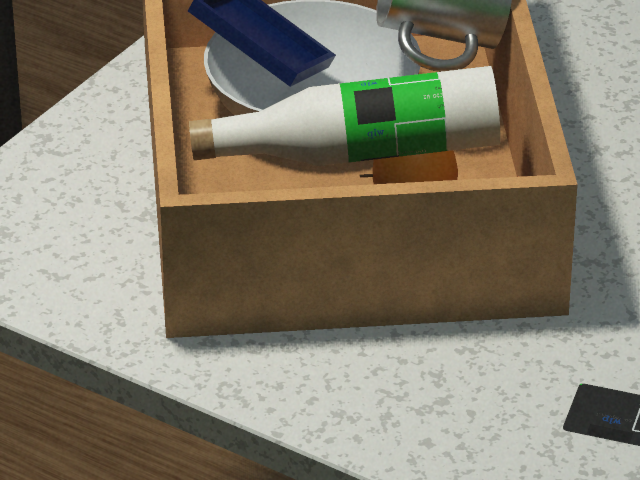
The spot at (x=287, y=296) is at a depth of 2.1 m.
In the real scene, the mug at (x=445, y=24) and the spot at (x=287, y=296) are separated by 0.3 m, point to point.
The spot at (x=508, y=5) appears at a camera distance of 2.2 m.
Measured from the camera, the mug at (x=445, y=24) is 2.2 m away.
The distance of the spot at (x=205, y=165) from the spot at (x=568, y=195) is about 0.3 m.
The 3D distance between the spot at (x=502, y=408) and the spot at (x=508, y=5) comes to 0.4 m.
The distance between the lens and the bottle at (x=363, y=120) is 2.1 m.
